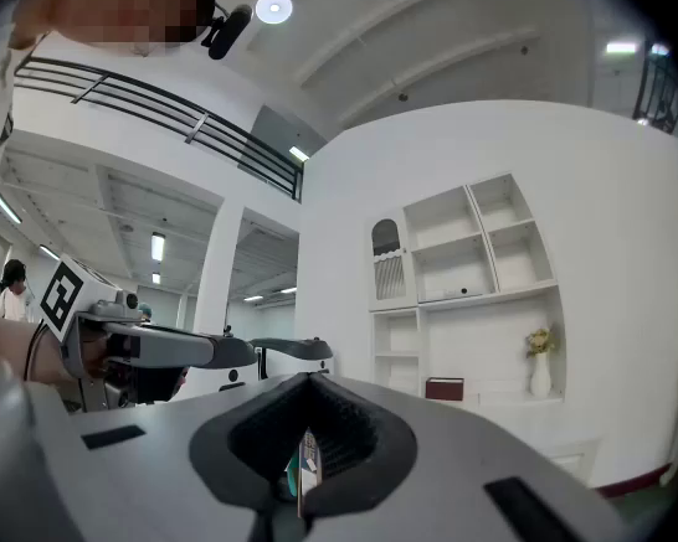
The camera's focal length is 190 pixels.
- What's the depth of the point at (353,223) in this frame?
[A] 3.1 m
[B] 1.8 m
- B
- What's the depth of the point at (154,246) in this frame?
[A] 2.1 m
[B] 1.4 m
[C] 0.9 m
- A
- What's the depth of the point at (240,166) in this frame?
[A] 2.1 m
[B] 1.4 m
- A
